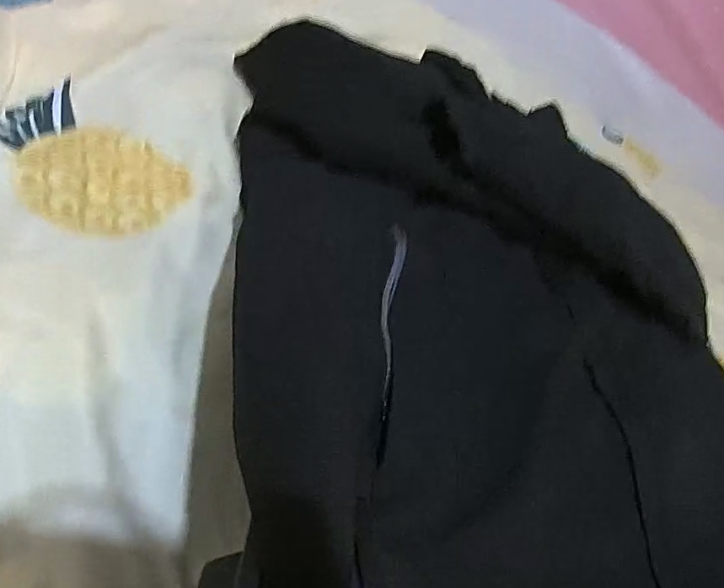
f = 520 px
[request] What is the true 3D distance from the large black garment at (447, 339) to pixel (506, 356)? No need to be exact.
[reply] about 40 mm
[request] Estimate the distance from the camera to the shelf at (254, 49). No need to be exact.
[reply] This image doesn't seem to have a shelf in it.
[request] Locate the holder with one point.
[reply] I can't see the holder here.
